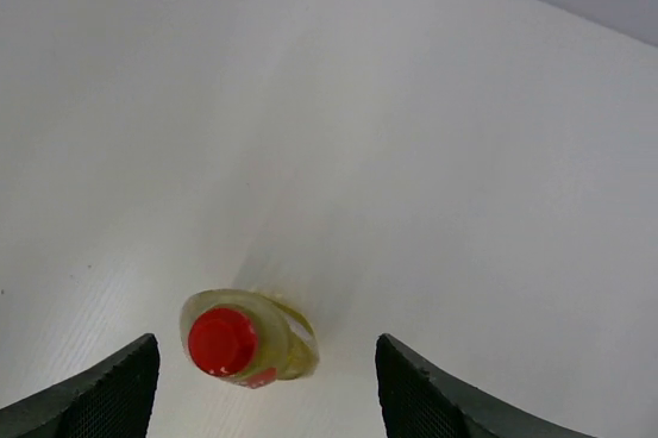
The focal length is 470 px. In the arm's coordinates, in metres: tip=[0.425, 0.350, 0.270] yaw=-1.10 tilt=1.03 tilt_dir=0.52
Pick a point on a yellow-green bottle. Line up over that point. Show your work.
Yellow-green bottle: pixel (246, 339)
Spot straight below the gripper: (280, 346)
Offset right in the picture ≈ -0.012 m
Offset up in the picture ≈ 0.003 m
Picture right, in the arm's axes = (cos(yaw), sin(yaw)) = (cos(-1.10), sin(-1.10)) = (0.454, -0.891)
Picture up, in the arm's axes = (-sin(yaw), cos(yaw)) = (0.891, 0.454)
Move = offset right * picture right + offset up * picture up = -0.012 * (0.454, -0.891) + 0.003 * (0.891, 0.454) = (-0.003, 0.012) m
Goal = tip + move = (0.425, 0.350) + (-0.003, 0.012) = (0.422, 0.362) m
Length of the move = sqrt((-0.003)^2 + 0.012^2) = 0.012 m
Lined up to begin with (within 0.02 m)? 0.012 < 0.02, so yes
